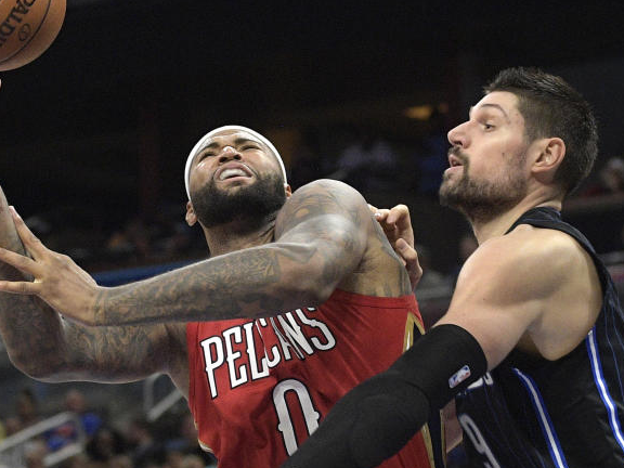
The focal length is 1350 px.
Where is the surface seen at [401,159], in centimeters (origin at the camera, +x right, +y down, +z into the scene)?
(131, -109, 1992)

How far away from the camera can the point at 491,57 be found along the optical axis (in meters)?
20.0

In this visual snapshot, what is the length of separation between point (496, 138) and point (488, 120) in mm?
64

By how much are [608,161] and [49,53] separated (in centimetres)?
785

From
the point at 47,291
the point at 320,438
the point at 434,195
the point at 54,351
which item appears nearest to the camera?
the point at 320,438

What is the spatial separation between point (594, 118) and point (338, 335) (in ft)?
3.03

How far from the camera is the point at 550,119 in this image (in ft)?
11.1

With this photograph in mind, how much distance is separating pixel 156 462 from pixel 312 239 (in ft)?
31.3

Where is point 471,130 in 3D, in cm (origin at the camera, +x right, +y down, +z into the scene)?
(41, -26, 344)

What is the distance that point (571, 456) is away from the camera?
3.08 metres

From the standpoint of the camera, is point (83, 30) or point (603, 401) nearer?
point (603, 401)

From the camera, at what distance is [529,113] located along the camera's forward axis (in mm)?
3409

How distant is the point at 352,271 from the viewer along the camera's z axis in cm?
379

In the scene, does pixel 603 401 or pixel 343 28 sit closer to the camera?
pixel 603 401

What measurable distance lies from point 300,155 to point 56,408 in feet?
19.0

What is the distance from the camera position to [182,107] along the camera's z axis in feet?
73.1

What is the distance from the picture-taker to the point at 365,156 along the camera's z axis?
1879cm

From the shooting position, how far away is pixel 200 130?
883 inches

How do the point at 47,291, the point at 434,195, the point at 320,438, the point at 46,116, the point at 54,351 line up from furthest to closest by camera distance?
the point at 46,116, the point at 434,195, the point at 54,351, the point at 47,291, the point at 320,438

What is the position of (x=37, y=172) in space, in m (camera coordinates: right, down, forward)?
(-4.75, -1.06, 23.37)

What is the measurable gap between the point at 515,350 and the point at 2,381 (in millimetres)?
13649

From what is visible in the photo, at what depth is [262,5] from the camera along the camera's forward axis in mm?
17841
